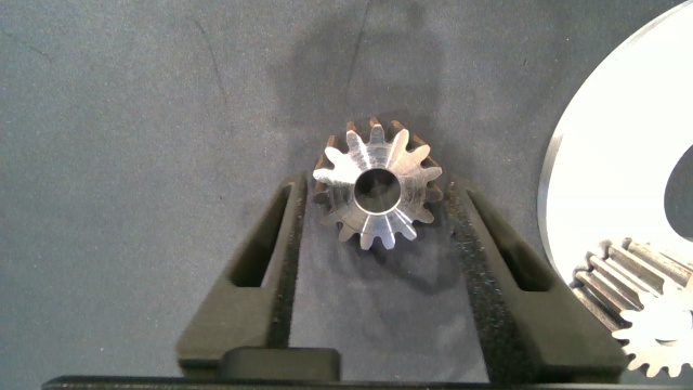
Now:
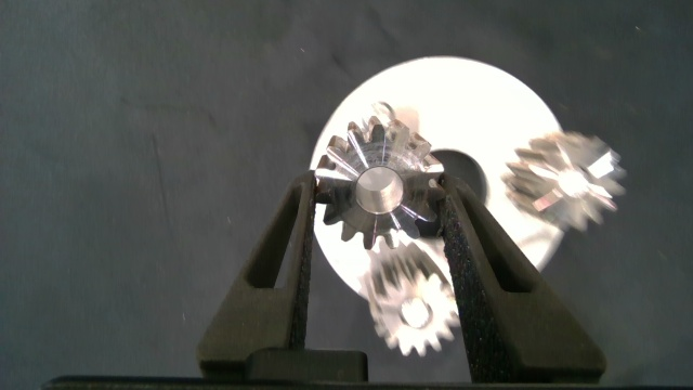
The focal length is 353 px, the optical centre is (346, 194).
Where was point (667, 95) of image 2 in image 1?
out of view
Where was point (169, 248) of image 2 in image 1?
[333, 122]
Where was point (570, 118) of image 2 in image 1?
out of view
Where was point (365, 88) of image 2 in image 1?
out of view
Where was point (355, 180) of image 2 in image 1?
moved
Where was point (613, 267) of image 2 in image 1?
out of view
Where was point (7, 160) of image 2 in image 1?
out of view
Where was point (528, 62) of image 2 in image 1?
out of view
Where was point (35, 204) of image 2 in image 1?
out of view
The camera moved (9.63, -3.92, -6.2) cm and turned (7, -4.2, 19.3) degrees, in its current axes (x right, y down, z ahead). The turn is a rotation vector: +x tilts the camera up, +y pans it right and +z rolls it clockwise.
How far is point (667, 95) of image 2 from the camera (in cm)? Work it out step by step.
In image 1: out of view, so can't triangulate
Depth by eye ~ 18.3 cm
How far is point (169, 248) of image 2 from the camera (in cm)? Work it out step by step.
In image 1: (333, 122)
Lens distortion: small
Corrected for the turn = (333, 122) rotated by (-7, 4.2, -19.3) degrees = (343, 169)
Parallax in x = 343 - 169 = 174 px
Pixels from centre = 343 - 346 = -3 px
Depth = (focal length * move right - pixels from centre * move ahead) / parallax = (353 * 9.63 - (-3) * (-6.2)) / 174 = (3399.39 - 18.6) / 174 = 3380.79 / 174 = 19.4 cm
